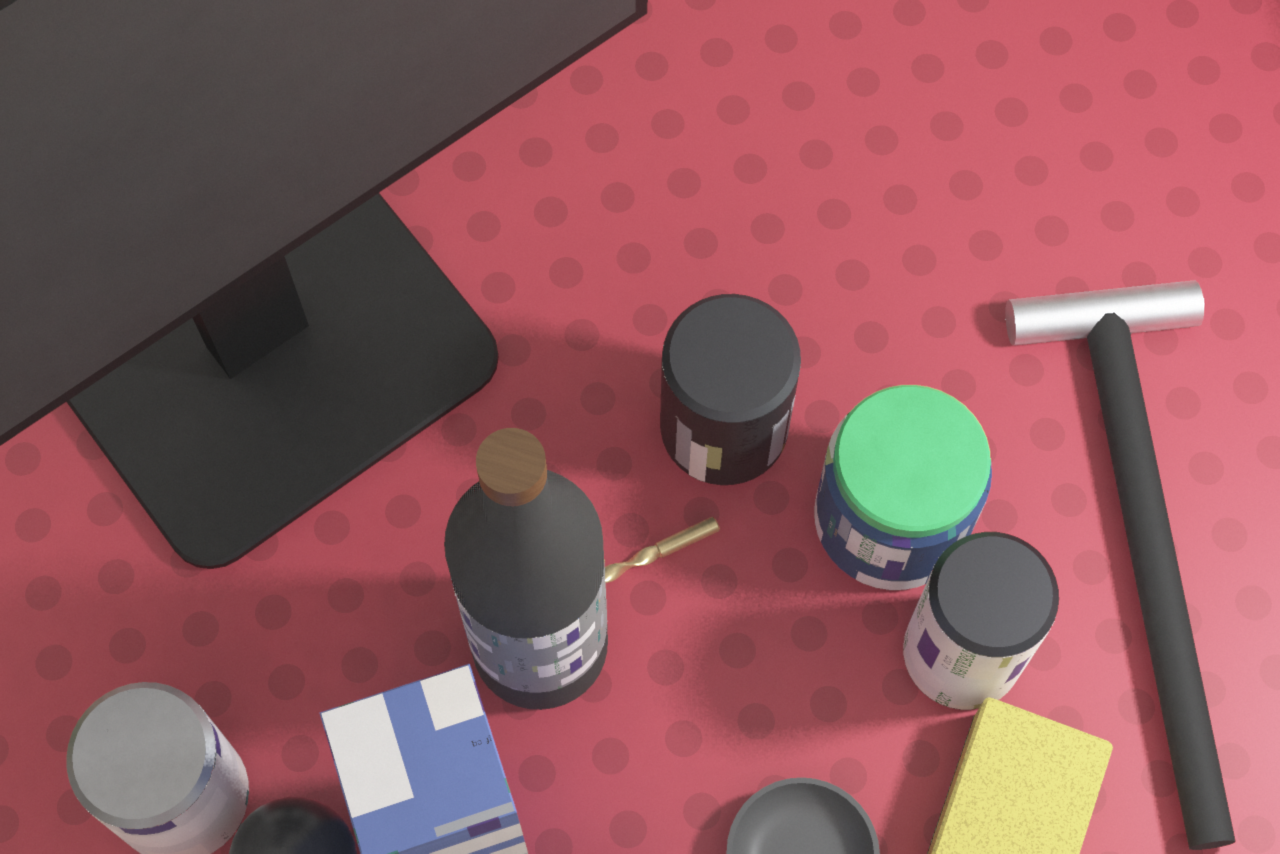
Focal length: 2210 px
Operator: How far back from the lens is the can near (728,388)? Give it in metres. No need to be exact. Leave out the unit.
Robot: 1.16
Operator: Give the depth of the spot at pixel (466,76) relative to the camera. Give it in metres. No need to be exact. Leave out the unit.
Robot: 1.14
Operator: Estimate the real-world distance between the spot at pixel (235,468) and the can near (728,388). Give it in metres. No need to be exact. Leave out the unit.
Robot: 0.29
